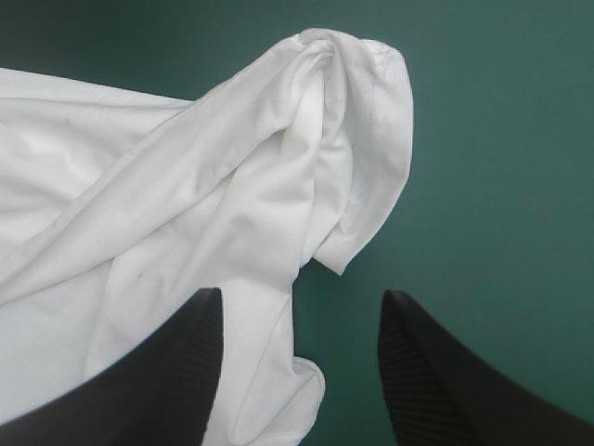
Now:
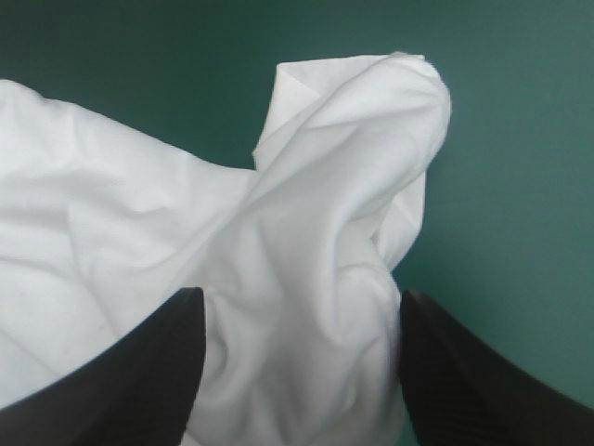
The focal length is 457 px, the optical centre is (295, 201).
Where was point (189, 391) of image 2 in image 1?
on the gripper
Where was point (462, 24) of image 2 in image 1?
out of view
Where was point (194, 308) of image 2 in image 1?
on the gripper
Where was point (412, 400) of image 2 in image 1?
on the gripper
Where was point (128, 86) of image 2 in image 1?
out of view
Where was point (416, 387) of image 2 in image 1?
on the gripper
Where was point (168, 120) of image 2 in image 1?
out of view
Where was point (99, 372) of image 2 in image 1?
on the gripper
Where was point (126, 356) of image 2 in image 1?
on the gripper
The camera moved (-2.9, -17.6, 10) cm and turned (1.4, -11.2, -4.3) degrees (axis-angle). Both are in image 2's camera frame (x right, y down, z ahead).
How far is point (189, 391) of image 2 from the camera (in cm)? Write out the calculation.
Same point in image 1: it moves with the camera, so can't triangulate
Estimated depth: about 10.8 cm
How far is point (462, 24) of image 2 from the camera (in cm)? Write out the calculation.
Same point in image 1: out of view, so can't triangulate
Estimated depth: about 21.8 cm
